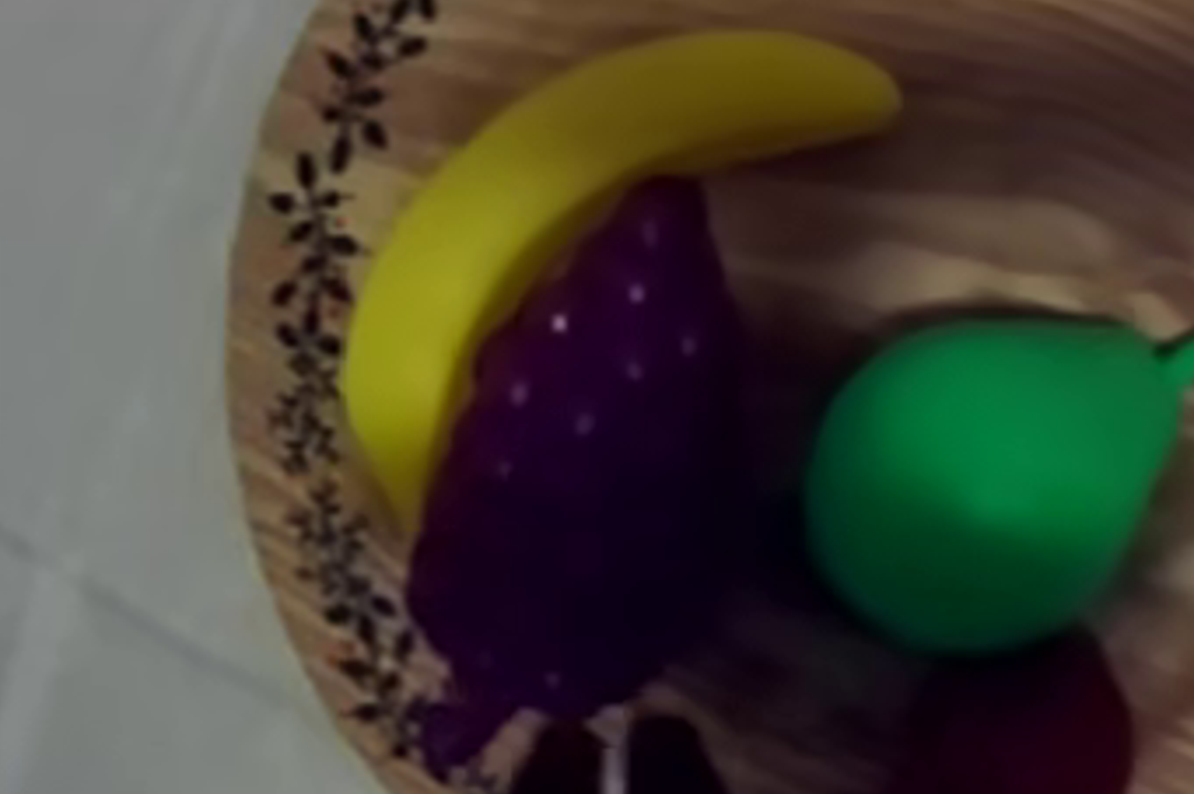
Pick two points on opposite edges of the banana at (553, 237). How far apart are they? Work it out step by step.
Real size ~ 12.4 cm
Opposite edges: (348, 412), (791, 36)
Size in pixels = sqrt((791 - 348)**2 + (412 - 36)**2) = 581 px
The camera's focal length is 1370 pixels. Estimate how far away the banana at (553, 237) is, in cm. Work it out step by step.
Distance from the camera = focal length * real size / size in pixels = 1370 * 12.4 / 581 = 29.2 cm
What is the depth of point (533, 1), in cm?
30.5
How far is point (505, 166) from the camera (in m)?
0.276
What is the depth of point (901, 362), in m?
0.250
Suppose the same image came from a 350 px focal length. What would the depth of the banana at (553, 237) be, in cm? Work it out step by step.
Distance from the camera = focal length * real size / size in pixels = 350 * 12.4 / 581 = 7.5 cm
